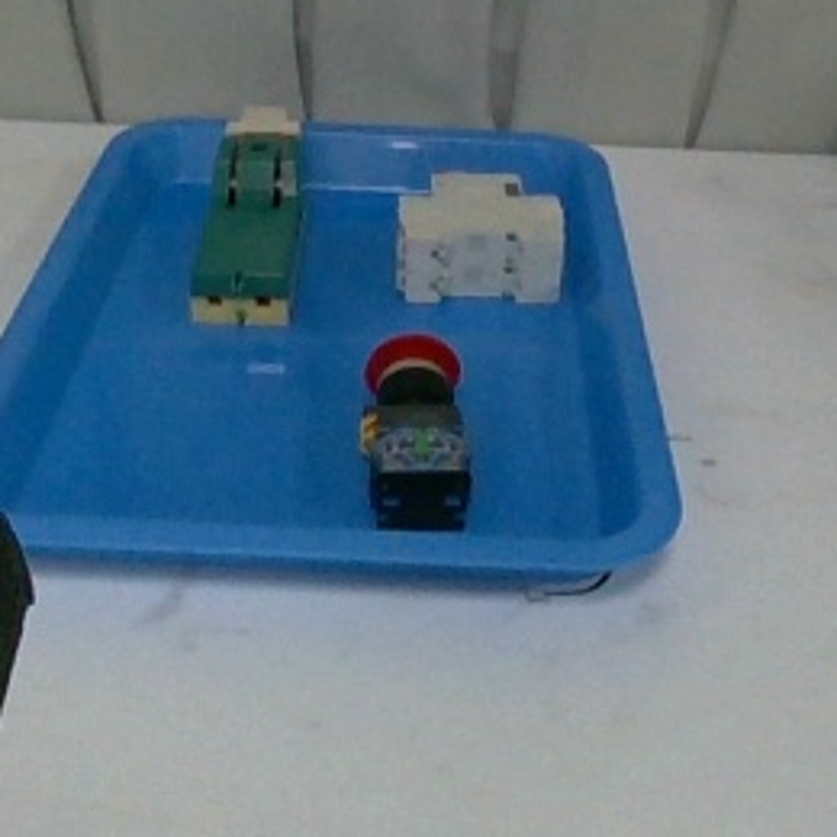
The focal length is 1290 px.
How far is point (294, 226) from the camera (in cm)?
60.4
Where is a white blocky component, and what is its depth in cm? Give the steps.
Position in the image: (478, 236)
Edge pixels: (397, 238), (561, 238)
Span in pixels = 561 - 397 = 164 px
True span ≈ 7.6 cm
Depth = focal length · true span / span in pixels = 1290 · 7.6 / 164 = 59.8 cm
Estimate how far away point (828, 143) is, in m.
0.753
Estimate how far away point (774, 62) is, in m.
0.719
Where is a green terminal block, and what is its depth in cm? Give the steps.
Position in the image: (239, 284)
Edge pixels: (211, 213), (298, 224)
Span in pixels = √((298 - 211)² + (224 - 213)²) = 88 px
True span ≈ 4.1 cm
Depth = focal length · true span / span in pixels = 1290 · 4.1 / 88 = 60.1 cm
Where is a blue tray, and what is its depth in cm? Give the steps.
Position in the image: (140, 436)
Edge pixels: (5, 331), (648, 364)
Span in pixels = √((648 - 5)² + (364 - 331)²) = 644 px
True span ≈ 26.1 cm
Depth = focal length · true span / span in pixels = 1290 · 26.1 / 644 = 52.3 cm
